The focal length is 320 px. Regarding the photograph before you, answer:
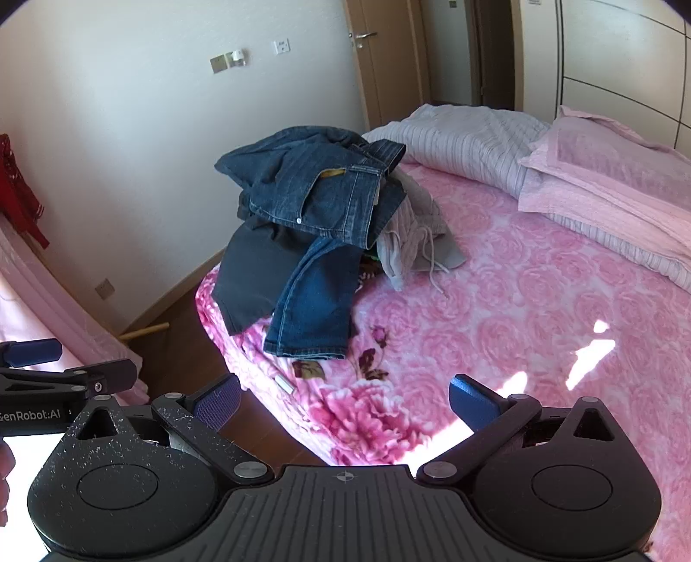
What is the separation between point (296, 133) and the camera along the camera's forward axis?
23.79 inches

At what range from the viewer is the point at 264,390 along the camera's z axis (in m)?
0.669

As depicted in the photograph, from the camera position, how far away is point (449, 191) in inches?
36.40

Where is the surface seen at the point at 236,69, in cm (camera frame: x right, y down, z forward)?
(-52.2, -113.8, 122.6)

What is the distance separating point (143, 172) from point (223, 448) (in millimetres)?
1553

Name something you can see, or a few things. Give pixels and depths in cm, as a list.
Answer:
- pink floral blanket (518, 303): 61.0 cm

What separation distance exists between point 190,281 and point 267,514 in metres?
1.796

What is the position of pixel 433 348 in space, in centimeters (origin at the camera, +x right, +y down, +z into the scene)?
(17.0, 9.2, 57.2)

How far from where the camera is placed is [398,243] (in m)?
0.543

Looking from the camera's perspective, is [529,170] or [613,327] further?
[529,170]

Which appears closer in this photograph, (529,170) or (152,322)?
(529,170)

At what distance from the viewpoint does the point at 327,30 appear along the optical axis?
1.385m

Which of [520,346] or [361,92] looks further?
[361,92]

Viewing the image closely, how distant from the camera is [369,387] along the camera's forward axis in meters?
0.536

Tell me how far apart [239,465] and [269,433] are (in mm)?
1021

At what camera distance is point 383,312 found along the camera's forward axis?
25.37 inches

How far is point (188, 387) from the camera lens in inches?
47.35

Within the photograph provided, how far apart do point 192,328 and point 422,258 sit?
119.5 centimetres
